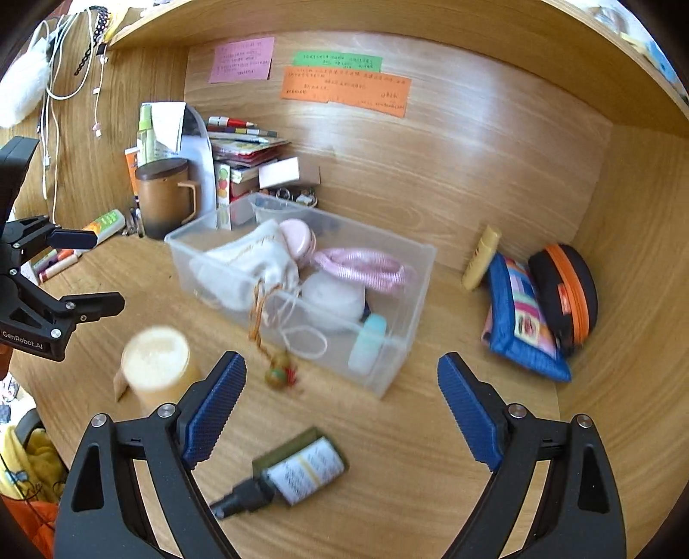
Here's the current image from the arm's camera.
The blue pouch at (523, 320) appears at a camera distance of 23.8 centimeters.
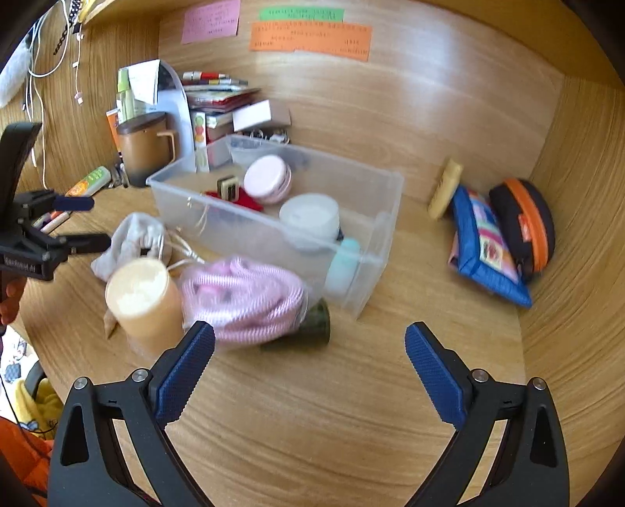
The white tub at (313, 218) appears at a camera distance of 24.5 centimeters.
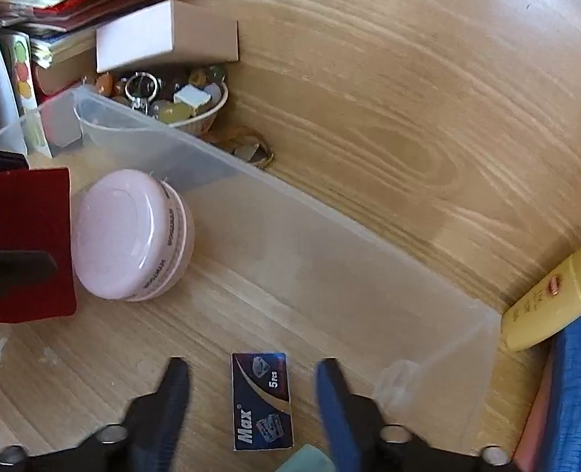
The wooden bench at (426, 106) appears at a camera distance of 20.2 centimeters.
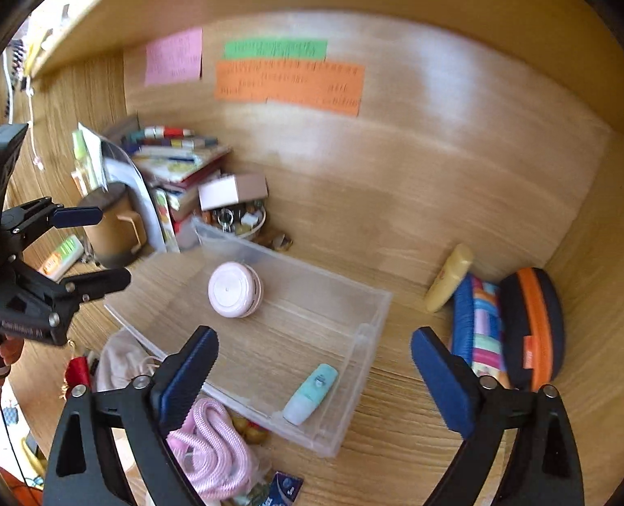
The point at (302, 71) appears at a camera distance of 24.2 centimeters.
